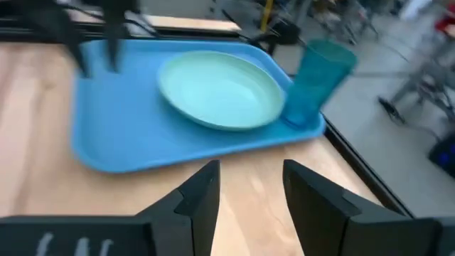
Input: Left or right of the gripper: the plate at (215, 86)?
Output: left
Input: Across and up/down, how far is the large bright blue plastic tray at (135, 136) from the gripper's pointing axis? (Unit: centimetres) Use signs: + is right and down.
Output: -15.2, 7.8
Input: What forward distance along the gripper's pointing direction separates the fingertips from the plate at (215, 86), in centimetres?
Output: 39.1
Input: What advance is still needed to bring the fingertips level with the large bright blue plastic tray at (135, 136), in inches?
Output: 8.9
